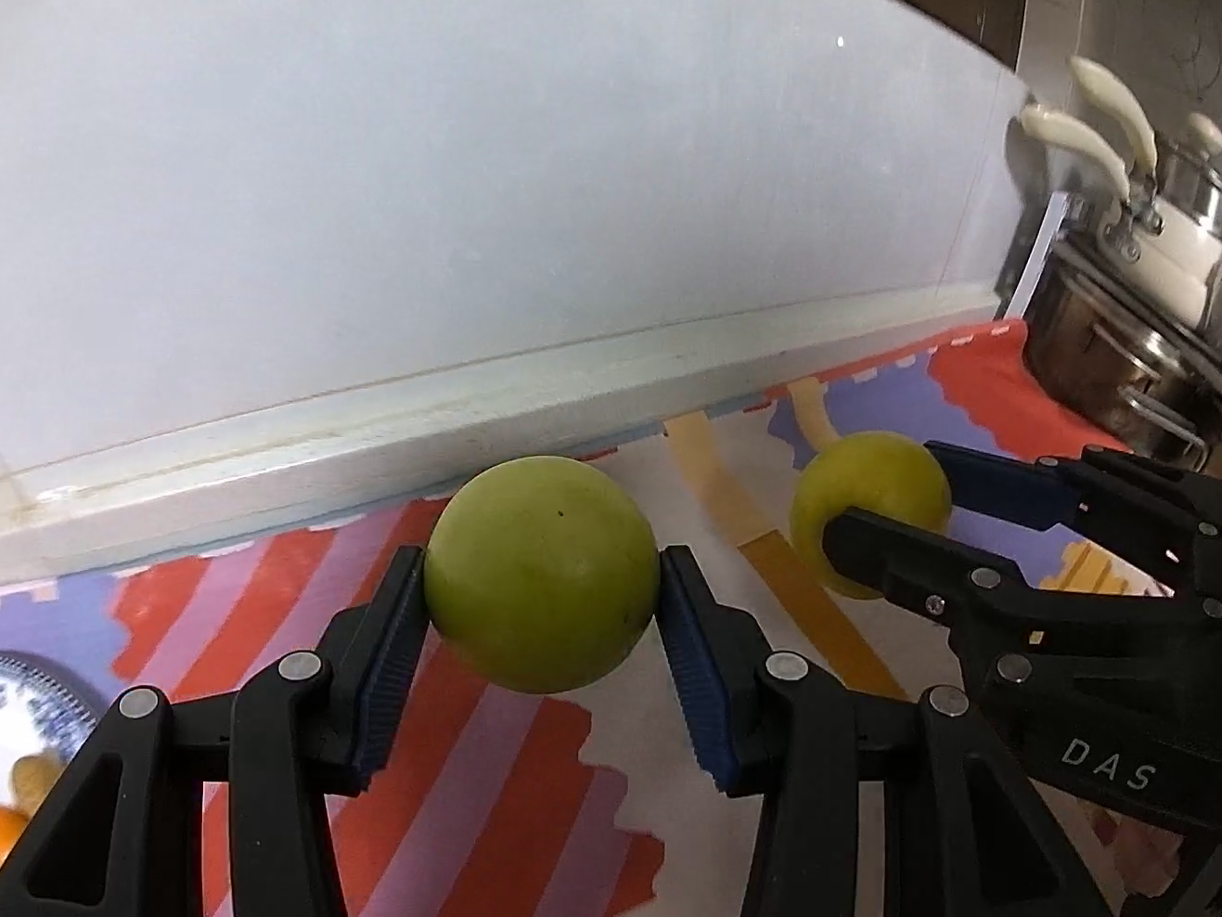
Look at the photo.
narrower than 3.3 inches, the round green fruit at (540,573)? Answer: yes
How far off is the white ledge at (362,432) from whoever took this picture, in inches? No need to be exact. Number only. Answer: 9
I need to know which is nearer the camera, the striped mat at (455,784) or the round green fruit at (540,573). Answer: round green fruit
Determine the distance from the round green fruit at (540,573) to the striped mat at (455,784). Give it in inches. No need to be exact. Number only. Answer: 5
